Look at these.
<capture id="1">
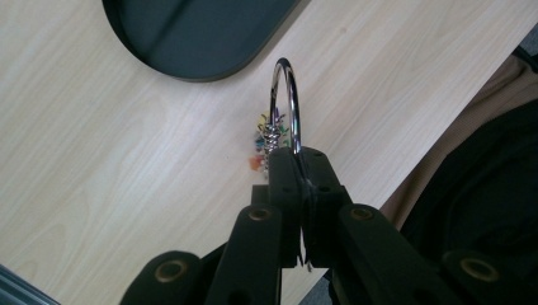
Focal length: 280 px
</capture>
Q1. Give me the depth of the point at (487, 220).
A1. 32.4 cm

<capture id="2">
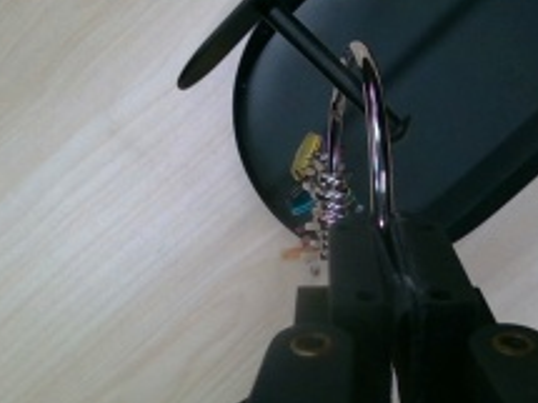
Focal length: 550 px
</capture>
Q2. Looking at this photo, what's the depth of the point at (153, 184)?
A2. 30.9 cm

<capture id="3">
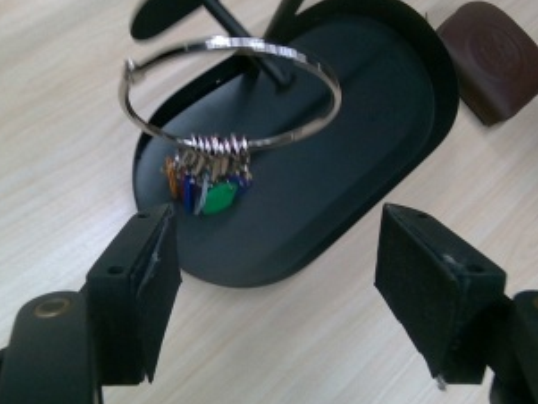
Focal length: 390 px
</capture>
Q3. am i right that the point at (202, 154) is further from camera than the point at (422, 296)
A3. yep

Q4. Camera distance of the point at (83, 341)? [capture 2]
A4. 32.2 cm

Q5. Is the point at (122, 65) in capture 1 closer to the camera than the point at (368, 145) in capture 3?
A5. yep

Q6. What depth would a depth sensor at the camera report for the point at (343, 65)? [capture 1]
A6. 27.9 cm

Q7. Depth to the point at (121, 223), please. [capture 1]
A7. 28.6 cm

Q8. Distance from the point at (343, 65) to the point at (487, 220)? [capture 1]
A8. 25.3 cm

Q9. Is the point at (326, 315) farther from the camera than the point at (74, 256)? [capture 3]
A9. yep

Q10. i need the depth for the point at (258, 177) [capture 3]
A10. 30.2 cm

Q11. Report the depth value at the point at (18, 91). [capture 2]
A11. 30.8 cm

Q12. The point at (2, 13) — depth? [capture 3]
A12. 27.3 cm

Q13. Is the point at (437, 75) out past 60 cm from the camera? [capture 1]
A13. nope

